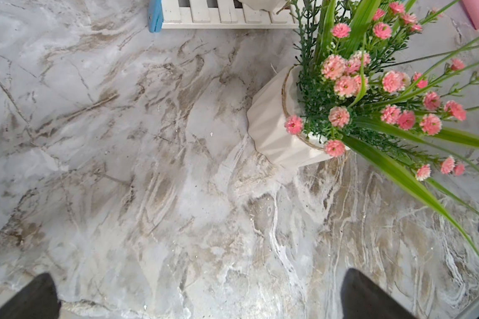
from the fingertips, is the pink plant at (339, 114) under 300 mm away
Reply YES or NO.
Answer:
YES
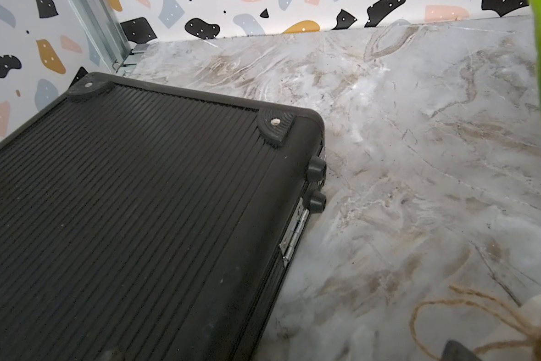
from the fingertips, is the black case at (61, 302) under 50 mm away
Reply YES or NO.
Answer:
NO
